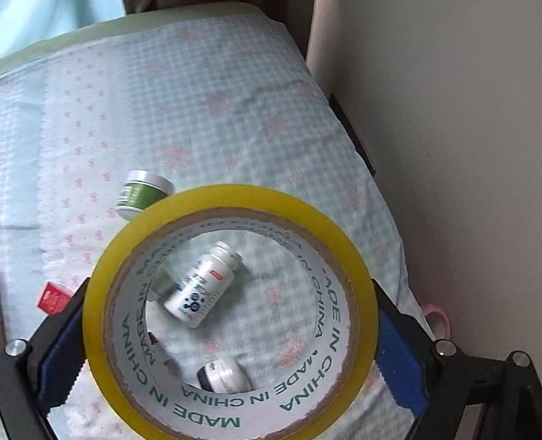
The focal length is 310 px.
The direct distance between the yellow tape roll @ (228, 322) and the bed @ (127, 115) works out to 37.0 cm.
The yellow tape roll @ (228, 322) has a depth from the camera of 37.6 cm.
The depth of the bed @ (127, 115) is 46.2 cm.
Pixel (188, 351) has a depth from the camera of 35.7 cm.
